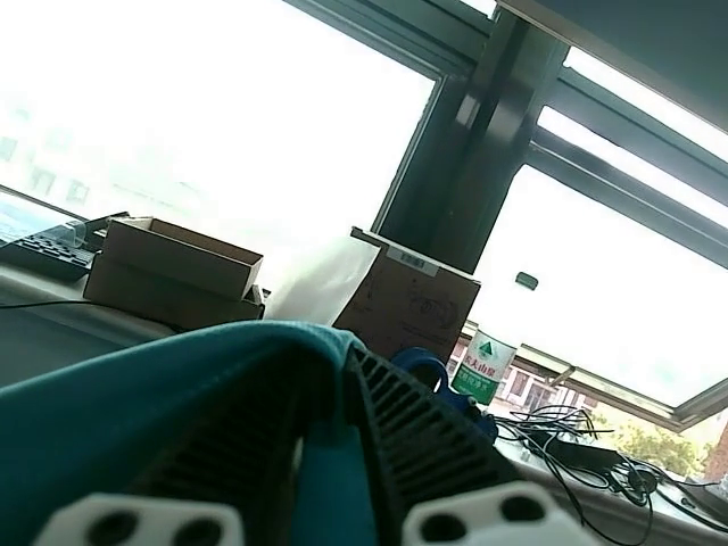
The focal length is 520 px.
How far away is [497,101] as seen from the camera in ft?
3.186

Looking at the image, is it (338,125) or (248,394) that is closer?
(248,394)

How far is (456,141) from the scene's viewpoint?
38.85 inches

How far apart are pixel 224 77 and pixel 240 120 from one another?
79 mm

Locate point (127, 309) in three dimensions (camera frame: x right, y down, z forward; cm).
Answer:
(-23.3, 4.5, 52.6)

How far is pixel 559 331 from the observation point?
107.9cm

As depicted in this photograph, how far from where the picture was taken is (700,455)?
3.357ft

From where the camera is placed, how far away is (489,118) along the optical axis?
38.33 inches

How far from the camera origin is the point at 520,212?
3.397 ft

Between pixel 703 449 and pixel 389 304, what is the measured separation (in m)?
0.811

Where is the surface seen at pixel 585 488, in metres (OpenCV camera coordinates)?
(0.290, 0.285, 0.664)

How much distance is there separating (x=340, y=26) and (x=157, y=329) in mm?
691

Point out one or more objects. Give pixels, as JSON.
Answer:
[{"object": "blue shirt", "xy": [125, 399]}]

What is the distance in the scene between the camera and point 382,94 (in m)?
1.006

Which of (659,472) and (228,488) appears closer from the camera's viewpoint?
(228,488)

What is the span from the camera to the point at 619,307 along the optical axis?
1097 mm

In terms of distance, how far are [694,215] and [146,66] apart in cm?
111.5
